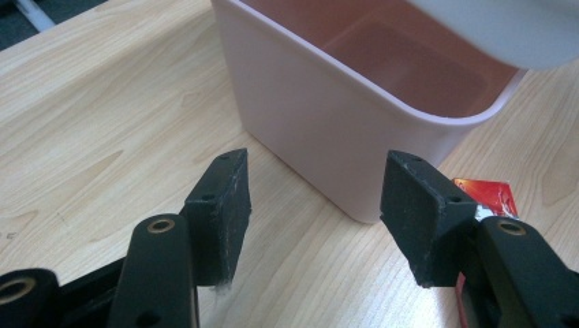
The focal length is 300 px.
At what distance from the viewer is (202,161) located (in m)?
0.24

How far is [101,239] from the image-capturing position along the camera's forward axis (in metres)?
0.21

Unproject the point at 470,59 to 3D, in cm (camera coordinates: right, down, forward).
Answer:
(17.8, -10.3, 28.9)

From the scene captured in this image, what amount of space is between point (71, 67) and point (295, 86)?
10.64 inches

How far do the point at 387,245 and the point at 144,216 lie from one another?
177 mm

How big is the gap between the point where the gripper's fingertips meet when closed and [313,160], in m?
0.08

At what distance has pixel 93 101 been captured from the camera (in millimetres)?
271

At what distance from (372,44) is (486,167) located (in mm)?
165

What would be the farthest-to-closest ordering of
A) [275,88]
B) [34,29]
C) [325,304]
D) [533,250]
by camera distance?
[34,29]
[325,304]
[275,88]
[533,250]

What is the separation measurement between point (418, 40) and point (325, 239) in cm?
24.0

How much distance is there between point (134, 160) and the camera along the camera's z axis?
9.46 inches

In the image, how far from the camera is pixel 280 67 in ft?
0.47

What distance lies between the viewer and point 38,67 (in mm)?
292

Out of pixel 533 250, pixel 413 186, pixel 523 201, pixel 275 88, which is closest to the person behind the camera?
pixel 533 250

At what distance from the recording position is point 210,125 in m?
0.26

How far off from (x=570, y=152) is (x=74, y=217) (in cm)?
40.0

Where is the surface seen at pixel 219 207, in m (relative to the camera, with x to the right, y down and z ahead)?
(-0.018, 0.011, 0.074)

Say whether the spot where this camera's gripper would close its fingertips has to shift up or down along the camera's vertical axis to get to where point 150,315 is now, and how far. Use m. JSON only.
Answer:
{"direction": "down", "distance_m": 0.018}

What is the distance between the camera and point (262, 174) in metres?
0.23

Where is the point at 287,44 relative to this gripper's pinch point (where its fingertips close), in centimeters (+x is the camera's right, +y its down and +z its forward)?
(-1.0, -6.0, 1.5)

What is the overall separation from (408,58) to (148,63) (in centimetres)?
26.4

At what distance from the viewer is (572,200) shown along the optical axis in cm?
22.8

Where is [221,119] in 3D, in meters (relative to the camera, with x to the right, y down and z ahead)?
(-0.060, -0.040, 0.262)

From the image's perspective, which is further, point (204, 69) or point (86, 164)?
point (204, 69)

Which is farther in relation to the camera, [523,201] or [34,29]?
[34,29]

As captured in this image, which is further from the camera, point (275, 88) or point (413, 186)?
point (275, 88)

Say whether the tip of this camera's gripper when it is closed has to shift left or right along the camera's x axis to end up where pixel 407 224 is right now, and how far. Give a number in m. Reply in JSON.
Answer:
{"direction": "right", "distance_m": 0.026}
